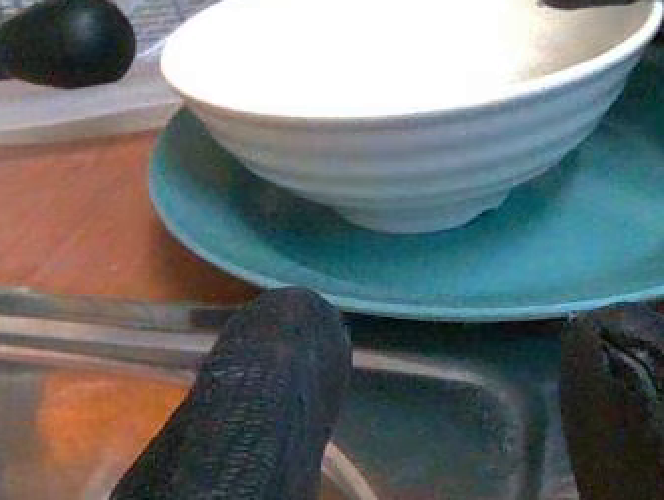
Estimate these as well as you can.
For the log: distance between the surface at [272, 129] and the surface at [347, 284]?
0.054 m
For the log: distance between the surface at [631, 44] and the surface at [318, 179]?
0.094 m
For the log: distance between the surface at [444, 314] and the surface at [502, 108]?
0.054 m
